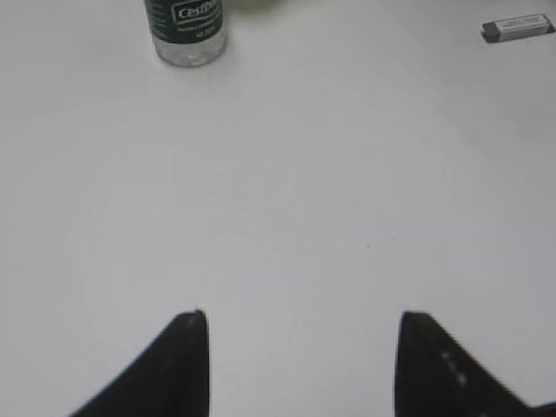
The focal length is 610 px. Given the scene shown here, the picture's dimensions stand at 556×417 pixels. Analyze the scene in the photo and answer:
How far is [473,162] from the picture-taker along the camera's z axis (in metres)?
0.433

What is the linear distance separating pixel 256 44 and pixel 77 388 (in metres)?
0.300

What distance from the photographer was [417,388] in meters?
0.102

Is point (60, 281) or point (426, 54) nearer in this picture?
point (60, 281)

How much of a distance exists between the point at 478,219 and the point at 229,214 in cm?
16.6

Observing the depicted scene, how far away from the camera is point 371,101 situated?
468 mm

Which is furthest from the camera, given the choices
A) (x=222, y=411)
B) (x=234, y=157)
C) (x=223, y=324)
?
(x=234, y=157)

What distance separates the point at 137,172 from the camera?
0.429 m

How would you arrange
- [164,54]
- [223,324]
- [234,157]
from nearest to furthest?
[223,324] → [234,157] → [164,54]

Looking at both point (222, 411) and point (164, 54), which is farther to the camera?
point (164, 54)

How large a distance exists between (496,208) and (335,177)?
0.111 m

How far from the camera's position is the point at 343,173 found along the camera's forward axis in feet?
1.404

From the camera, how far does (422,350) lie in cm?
10.0

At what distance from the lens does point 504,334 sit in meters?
0.361

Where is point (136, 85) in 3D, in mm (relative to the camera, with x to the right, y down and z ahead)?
(-111, -96, 478)

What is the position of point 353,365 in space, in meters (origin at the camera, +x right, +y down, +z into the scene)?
(0.043, 0.089, 0.350)

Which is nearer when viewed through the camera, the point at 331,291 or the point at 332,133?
the point at 331,291

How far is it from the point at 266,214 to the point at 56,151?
6.31 inches

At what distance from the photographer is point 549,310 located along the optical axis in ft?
1.212

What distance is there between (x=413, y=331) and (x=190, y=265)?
0.291 metres

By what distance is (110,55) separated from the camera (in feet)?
1.631

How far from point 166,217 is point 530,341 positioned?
238 mm

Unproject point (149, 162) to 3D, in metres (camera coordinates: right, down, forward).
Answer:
(-0.091, -0.033, 0.434)
